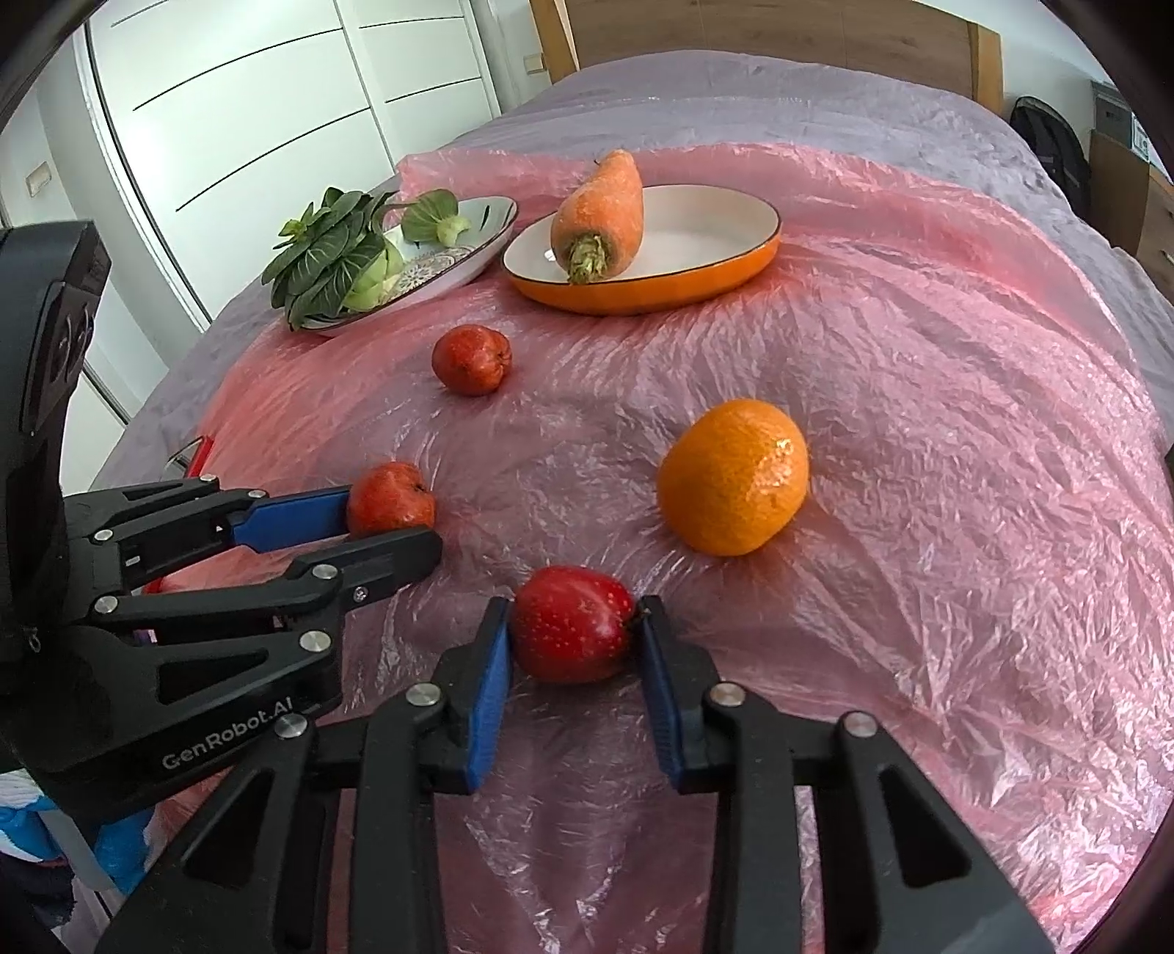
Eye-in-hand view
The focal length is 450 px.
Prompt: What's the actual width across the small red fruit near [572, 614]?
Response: Around 2.9 cm, I'd say.

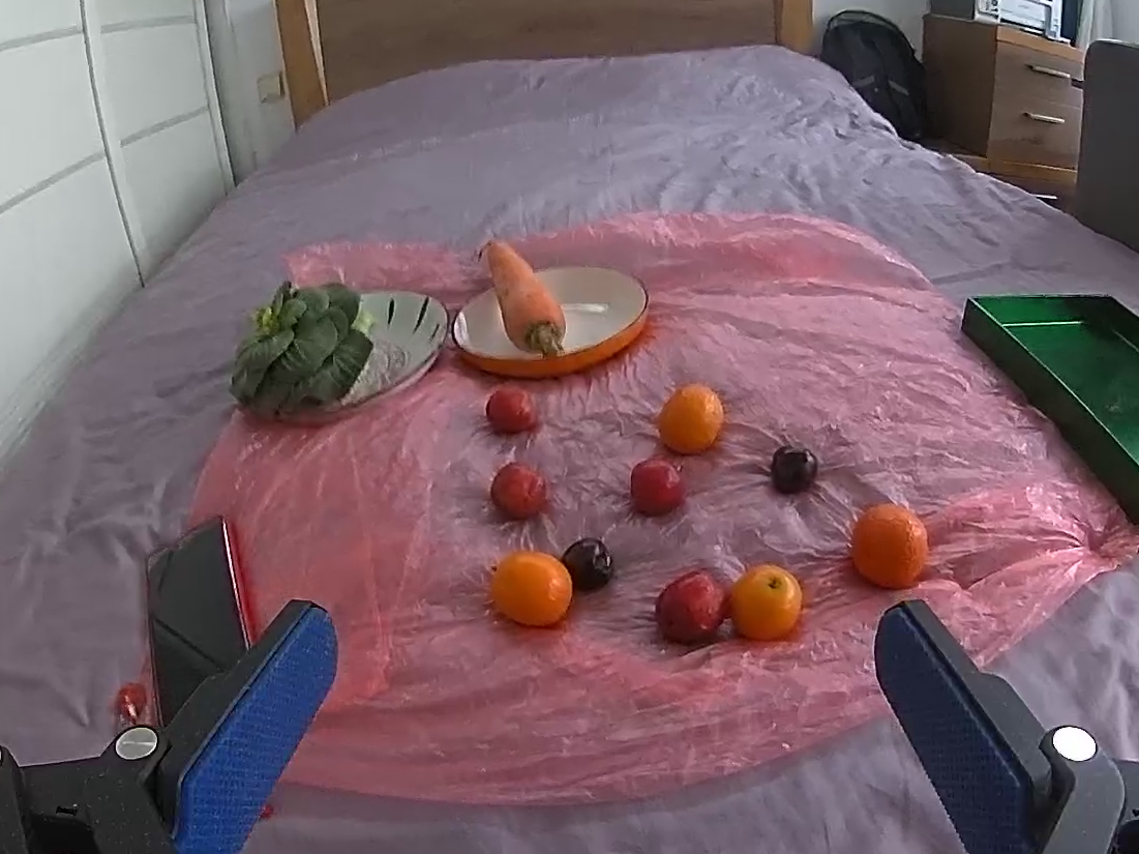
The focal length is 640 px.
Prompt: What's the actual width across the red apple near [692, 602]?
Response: Around 3.4 cm, I'd say.

